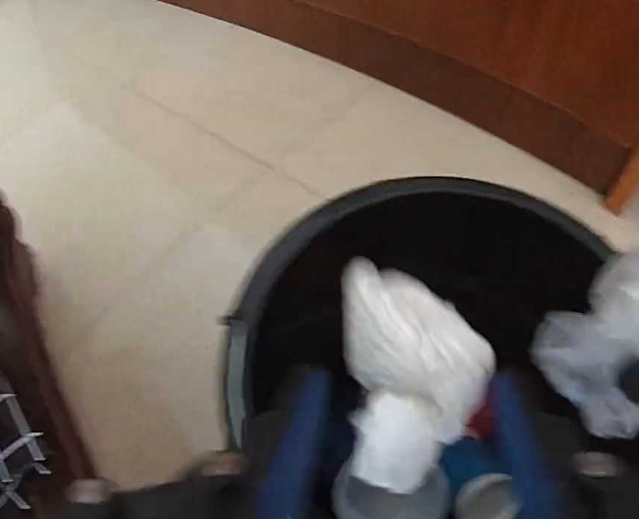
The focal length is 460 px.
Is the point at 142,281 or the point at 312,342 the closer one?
the point at 312,342

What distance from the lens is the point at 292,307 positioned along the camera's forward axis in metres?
0.264

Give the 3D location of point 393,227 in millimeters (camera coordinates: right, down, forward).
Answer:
(46, -20, 281)

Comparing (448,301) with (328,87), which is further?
(328,87)

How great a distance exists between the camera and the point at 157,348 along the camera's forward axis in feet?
1.553

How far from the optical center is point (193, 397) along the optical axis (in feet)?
1.448

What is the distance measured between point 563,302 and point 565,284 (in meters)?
0.016

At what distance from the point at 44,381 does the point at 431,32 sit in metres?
0.660

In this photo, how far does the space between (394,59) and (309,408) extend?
69.9 cm

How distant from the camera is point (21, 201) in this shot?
61.2 centimetres

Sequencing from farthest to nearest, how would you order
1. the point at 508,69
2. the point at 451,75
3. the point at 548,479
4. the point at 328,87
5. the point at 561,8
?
the point at 328,87, the point at 451,75, the point at 508,69, the point at 561,8, the point at 548,479

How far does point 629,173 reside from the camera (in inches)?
20.25

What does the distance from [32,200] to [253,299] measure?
0.584m

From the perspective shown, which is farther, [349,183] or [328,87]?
[328,87]

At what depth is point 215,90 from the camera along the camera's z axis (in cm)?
74.2

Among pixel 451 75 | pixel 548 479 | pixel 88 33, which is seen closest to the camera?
pixel 548 479

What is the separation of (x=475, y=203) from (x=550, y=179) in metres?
0.441

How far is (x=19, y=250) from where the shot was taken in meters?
0.465

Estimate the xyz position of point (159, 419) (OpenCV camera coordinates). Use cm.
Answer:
(-17.0, 16.0, 42.7)

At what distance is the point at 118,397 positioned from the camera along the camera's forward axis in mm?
440

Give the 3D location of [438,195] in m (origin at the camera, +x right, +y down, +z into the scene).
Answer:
(0.071, -0.039, 0.265)

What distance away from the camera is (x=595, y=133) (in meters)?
0.528

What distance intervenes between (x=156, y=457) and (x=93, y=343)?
15.6 centimetres
